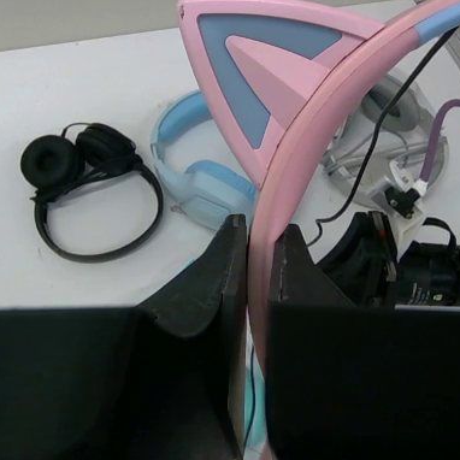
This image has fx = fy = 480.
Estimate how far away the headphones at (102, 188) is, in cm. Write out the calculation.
True span: about 14.1 cm
Endpoints: (35, 206), (153, 176)
Apparent span = sqrt((153 - 35)^2 + (206 - 176)^2) = 122 px
Distance from the camera = focal length * true span / apparent span = 480 * 14.1 / 122 = 55.5 cm
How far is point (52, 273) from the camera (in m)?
0.545
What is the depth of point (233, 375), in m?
0.077
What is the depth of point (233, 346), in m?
0.076
